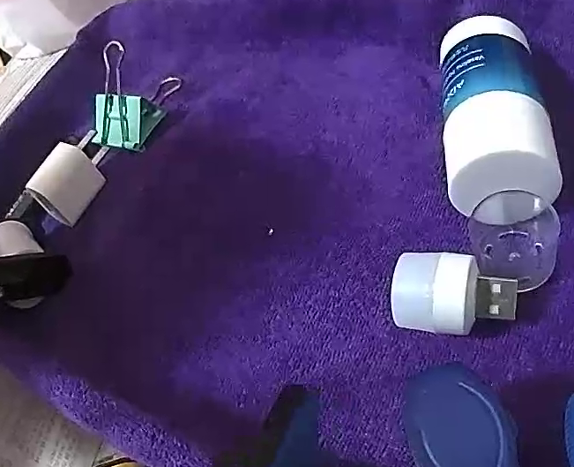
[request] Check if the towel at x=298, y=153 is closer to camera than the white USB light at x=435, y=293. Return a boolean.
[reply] False
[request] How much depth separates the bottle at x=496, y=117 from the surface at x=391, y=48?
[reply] It's 8.4 cm deeper.
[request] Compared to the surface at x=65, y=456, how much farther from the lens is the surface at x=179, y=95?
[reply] The gap is 9.8 cm.
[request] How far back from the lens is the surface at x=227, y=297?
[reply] Looks like 19.3 cm.
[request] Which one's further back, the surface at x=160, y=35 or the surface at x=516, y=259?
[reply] The surface at x=160, y=35 lies farther out.
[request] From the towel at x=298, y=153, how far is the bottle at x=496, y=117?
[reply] About 9.2 cm apart.
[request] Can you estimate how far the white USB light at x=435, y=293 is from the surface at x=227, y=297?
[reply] Around 8.0 cm, point to point.
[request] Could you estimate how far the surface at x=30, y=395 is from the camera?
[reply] Its depth is about 21.1 cm.
